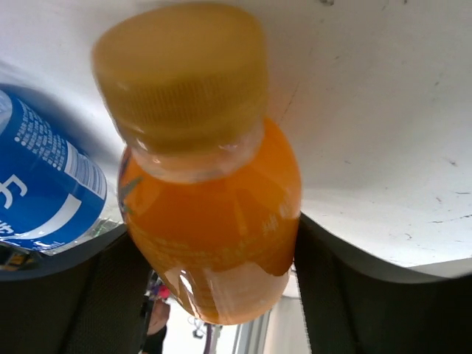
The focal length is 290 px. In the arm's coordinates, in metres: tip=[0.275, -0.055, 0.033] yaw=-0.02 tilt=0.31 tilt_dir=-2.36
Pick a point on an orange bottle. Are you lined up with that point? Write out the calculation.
Orange bottle: pixel (217, 221)
Going straight down, the gripper lands at: (223, 213)
Gap right in the image ≈ 0.006 m, ignoring height (the point only appears left of the landing spot because of the viewpoint)
Gap up in the image ≈ 0.059 m, ignoring height (the point only appears below the landing spot because of the viewpoint)
Image right, in the arm's axes = (cos(yaw), sin(yaw)) = (cos(-0.02), sin(-0.02)) = (1.000, -0.020)
Image up, in the arm's axes = (-sin(yaw), cos(yaw)) = (0.020, 1.000)
Move = gap right × image right + gap up × image up = 0.006 × (1.000, -0.020) + 0.059 × (0.020, 1.000) = (0.007, 0.059) m
New position = tip + move = (0.275, -0.055) + (0.007, 0.059) = (0.282, 0.004) m
Length of the move = √(0.007² + 0.059²) = 0.059 m
Lined up (within 0.02 m)? 0.059 ≥ 0.02, so no
